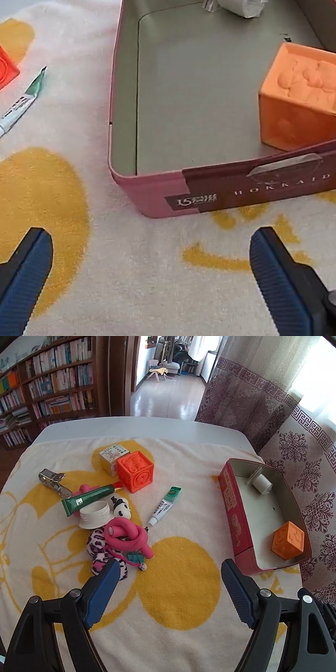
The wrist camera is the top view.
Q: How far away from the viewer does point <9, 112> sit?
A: About 31.0 centimeters.
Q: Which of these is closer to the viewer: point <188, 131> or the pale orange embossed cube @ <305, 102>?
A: The pale orange embossed cube @ <305, 102>.
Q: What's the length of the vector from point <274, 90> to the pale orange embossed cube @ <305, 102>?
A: About 2.1 centimeters.
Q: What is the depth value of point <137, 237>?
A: About 22.3 centimeters.
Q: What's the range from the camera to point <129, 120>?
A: About 24.9 centimeters.
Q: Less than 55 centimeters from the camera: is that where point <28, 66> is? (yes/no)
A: Yes.
